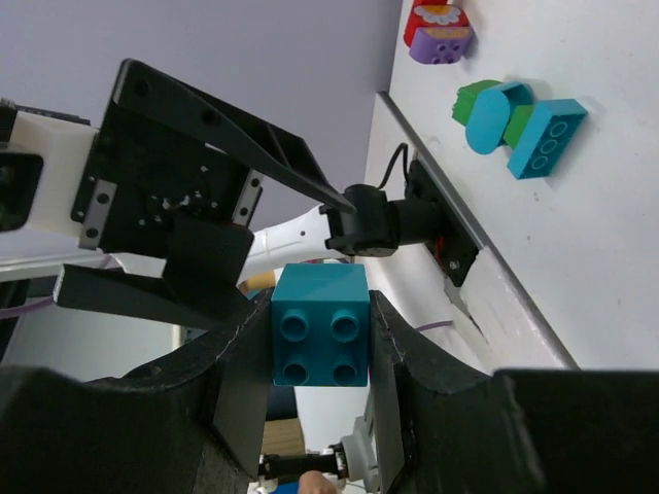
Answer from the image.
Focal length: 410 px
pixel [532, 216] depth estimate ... 14.6 in
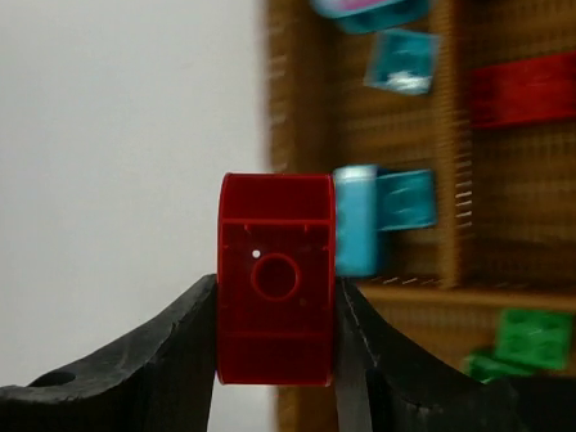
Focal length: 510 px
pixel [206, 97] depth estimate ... 15.5 in
